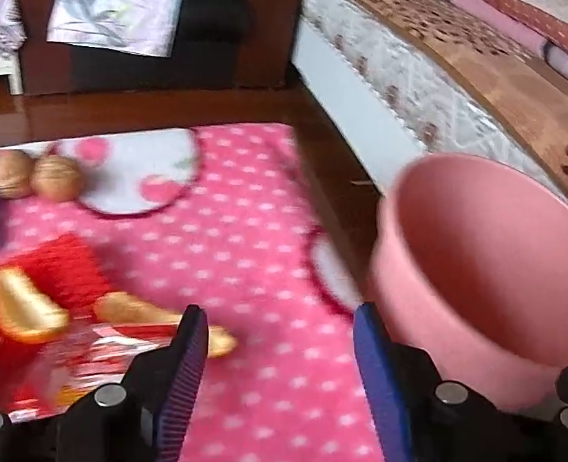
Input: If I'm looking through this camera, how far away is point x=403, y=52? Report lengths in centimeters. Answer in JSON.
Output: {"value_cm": 81.0}
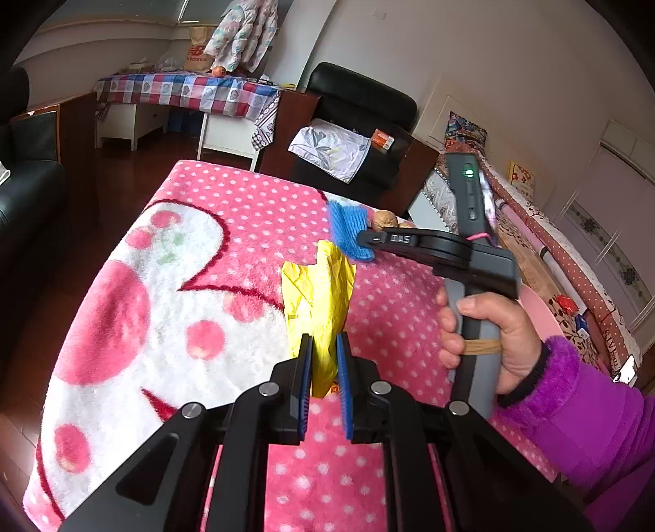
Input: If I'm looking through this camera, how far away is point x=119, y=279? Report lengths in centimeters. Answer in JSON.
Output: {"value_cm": 15.1}
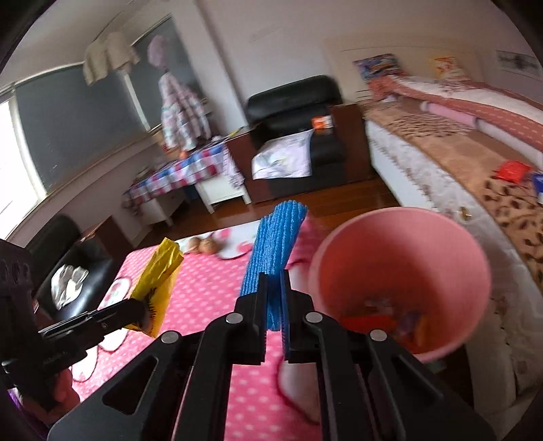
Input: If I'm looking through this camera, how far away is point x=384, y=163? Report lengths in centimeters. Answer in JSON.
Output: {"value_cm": 101.3}
